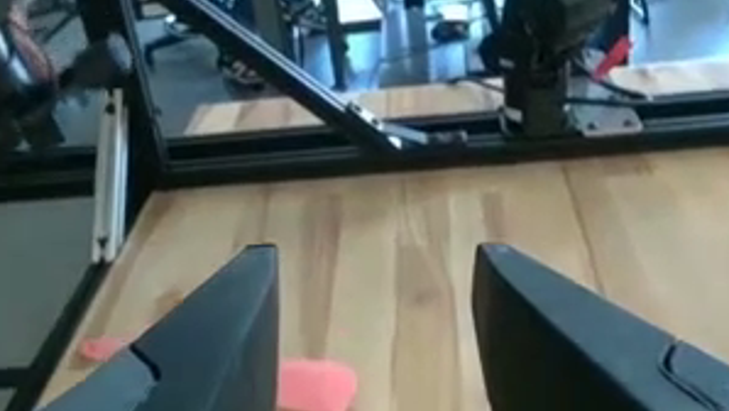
nearest pick (the spot at <397, 245>, the spot at <688, 15>) - the spot at <397, 245>
nearest pick (the spot at <307, 309>, the spot at <351, 189>) - the spot at <307, 309>
nearest pick (the spot at <524, 33>, the spot at <37, 309>) - the spot at <524, 33>
lens-to-spot at <554, 69> distance - 683 mm
range the spot at <554, 69> to the spot at <351, 189> - 202 mm
